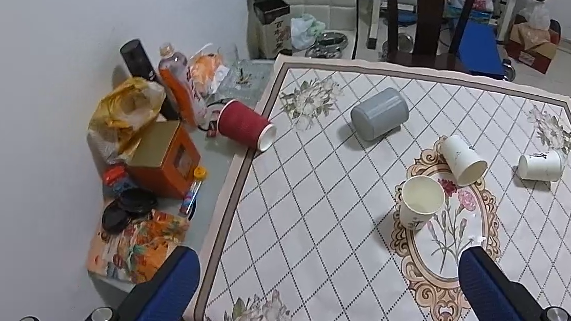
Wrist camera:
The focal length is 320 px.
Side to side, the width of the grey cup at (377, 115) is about 3.1 in.
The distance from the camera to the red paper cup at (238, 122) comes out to 24.8 in.
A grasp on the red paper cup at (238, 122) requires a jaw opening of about 2.8 in.
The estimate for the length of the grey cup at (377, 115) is 4.8 in.
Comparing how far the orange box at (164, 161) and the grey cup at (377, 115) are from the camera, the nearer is the orange box.
